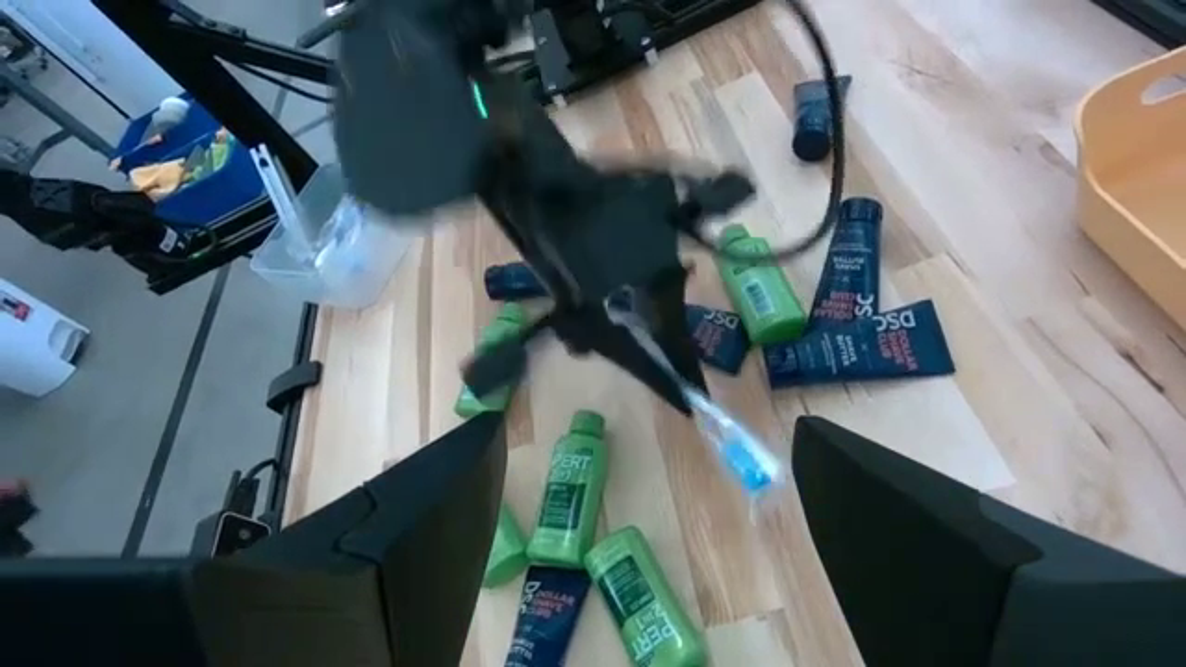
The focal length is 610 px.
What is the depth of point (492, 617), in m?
0.374
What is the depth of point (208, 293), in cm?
250.6
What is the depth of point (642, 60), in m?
0.641
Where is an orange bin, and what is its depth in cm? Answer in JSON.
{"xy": [1131, 123], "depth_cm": 33.2}
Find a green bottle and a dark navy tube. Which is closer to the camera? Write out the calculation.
Green bottle: pixel (660, 638), depth ~ 30.6 cm
Dark navy tube: pixel (886, 345), depth ~ 35.4 cm
Compare the depths: 30.6 < 35.4
Closer: green bottle
